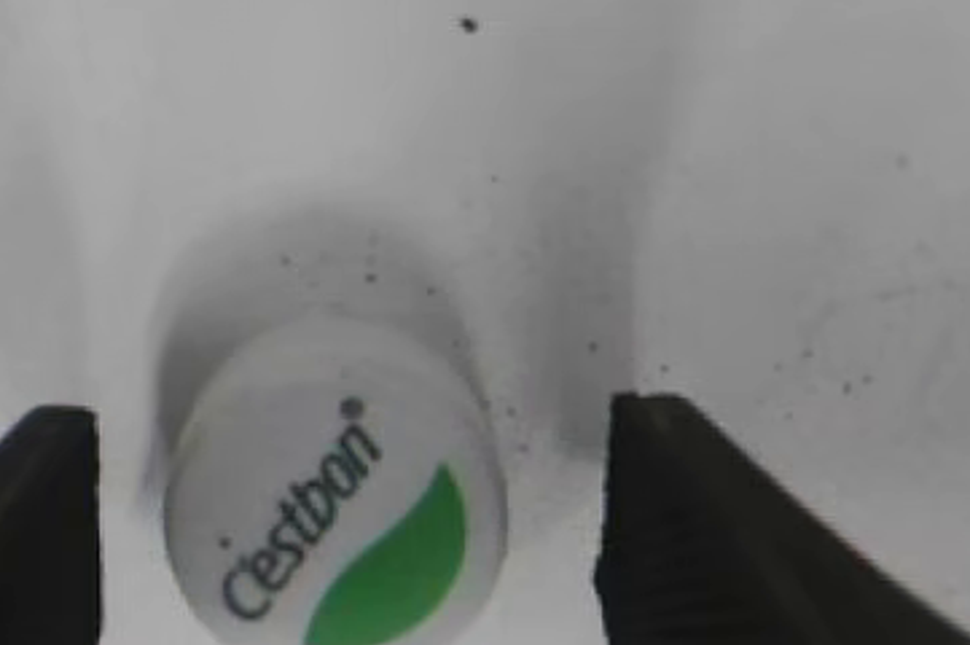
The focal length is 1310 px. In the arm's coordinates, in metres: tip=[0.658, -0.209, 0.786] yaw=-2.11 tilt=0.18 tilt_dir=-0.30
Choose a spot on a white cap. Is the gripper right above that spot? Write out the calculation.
White cap: pixel (339, 528)
Going straight down, the gripper lands at: (356, 499)
Error right in the image ≈ -0.001 m
Error up in the image ≈ 0.002 m
Image right, in the arm's axes = (cos(yaw), sin(yaw)) = (cos(-2.11), sin(-2.11)) = (-0.513, -0.858)
Image up, in the arm's axes = (-sin(yaw), cos(yaw)) = (0.858, -0.513)
Move = error right × image right + error up × image up = -0.001 × (-0.513, -0.858) + 0.002 × (0.858, -0.513) = (0.002, 0.000) m
Goal = tip + move = (0.658, -0.209) + (0.002, 0.000) = (0.660, -0.209) m
Length of the move = √(0.002² + 0.000²) = 0.002 m
Lined up (within 0.02 m)? 0.002 < 0.02, so yes
